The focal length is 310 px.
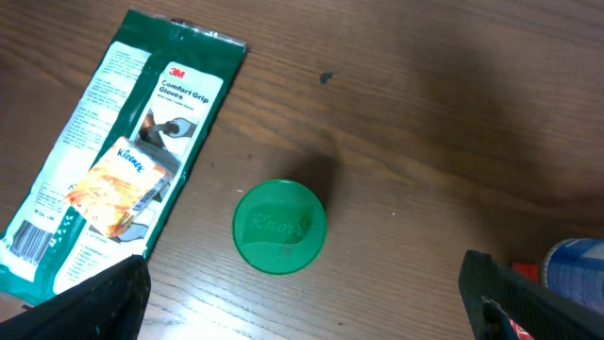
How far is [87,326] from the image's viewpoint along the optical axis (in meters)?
0.070

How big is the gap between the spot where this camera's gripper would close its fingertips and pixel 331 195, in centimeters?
20.2

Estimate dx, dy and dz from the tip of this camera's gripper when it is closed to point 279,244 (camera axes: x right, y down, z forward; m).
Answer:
(-0.013, 0.016, 0.112)

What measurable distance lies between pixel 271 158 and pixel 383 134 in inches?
4.46

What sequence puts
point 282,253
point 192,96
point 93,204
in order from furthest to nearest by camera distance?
point 192,96, point 93,204, point 282,253

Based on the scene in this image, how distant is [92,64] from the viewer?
322 millimetres

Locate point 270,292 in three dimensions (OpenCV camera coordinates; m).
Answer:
(-0.026, 0.114, 0.281)

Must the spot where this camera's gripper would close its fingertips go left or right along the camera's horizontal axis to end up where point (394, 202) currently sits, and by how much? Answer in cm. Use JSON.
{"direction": "right", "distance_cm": 9.1}

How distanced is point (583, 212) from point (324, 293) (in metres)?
0.256

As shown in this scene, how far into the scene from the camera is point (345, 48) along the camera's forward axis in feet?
1.046

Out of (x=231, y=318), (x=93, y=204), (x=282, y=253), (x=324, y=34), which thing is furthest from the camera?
(x=324, y=34)

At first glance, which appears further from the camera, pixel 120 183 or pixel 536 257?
pixel 536 257

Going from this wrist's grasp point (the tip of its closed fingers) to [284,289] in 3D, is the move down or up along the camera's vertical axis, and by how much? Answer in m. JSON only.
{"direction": "down", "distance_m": 0.076}

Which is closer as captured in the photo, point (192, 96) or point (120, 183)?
point (120, 183)

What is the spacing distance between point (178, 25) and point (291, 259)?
271mm

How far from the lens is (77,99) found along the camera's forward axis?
31.6cm

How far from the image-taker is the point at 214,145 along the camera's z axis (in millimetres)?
304

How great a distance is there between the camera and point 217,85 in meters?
0.304

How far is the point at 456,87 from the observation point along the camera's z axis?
30.9 cm

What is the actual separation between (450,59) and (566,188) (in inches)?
6.58

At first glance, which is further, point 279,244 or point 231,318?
point 231,318

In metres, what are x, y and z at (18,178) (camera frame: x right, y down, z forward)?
(-0.281, 0.010, 0.303)

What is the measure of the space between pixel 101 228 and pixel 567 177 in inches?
16.85

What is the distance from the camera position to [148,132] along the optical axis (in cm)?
29.4

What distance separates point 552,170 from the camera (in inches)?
11.54

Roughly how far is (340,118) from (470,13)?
0.183m

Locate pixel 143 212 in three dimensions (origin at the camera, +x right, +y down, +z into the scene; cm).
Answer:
(-14.4, 4.1, 28.3)
